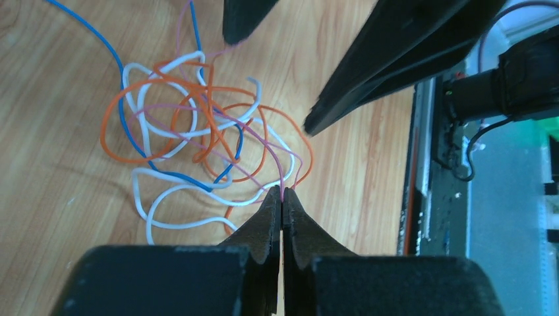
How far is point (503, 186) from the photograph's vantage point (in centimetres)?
51.5

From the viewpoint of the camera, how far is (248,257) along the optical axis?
0.112 ft

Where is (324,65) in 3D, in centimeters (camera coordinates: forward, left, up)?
(27.9, -3.9, 9.4)

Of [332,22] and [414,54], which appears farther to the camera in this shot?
[332,22]

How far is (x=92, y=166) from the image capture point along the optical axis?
0.518 ft

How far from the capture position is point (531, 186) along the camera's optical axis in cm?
61.6

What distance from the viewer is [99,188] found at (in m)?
0.158

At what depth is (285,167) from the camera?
23.7cm

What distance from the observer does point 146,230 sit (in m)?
0.170

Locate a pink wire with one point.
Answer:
(282,184)

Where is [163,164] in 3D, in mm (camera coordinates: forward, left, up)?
(180, 77, -3)

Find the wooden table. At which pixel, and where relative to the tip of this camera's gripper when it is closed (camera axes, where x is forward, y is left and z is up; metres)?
(53, 164), offset (-0.002, 0.120, 0.015)

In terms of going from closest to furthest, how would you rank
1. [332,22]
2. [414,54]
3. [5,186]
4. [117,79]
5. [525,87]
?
[414,54], [5,186], [117,79], [332,22], [525,87]

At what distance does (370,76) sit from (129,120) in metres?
0.142

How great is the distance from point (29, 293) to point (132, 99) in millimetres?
113

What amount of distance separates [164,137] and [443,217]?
356 millimetres

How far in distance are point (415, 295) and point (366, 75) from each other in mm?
88

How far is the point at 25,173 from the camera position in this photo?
141mm

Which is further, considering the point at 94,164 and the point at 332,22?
the point at 332,22
